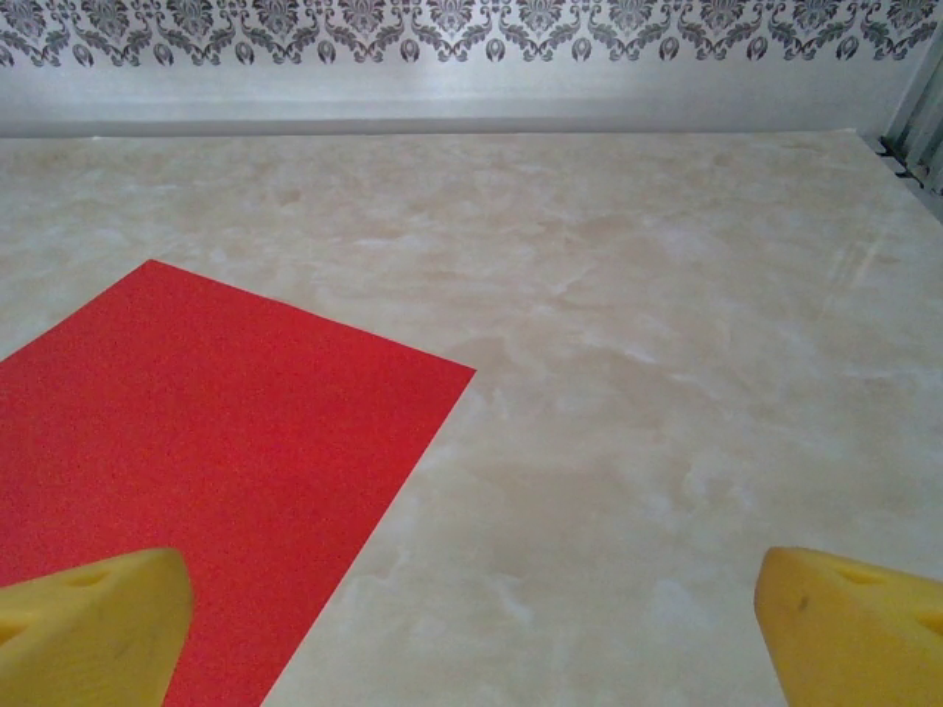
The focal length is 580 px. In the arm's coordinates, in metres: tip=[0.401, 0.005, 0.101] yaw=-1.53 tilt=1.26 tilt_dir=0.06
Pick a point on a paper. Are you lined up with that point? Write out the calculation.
Paper: at (207, 472)
Spot straight below the gripper: below the image
Gap right in the image ≈ -0.102 m
Gap up in the image ≈ 0.084 m
Image right, in the arm's axes = (cos(yaw), sin(yaw)) = (cos(-1.53), sin(-1.53)) = (0.041, -0.999)
Image up, in the arm's axes = (-sin(yaw), cos(yaw)) = (0.999, 0.041)
Move = gap right · image right + gap up · image up = -0.102 · (0.041, -0.999) + 0.084 · (0.999, 0.041) = (0.080, 0.105) m
Goal = tip + move = (0.401, 0.005) + (0.080, 0.105) = (0.481, 0.110) m
Distance to move = √(0.080² + 0.105²) = 0.132 m
Lined up (within 0.02 m)? 0.132 ≥ 0.02, so no
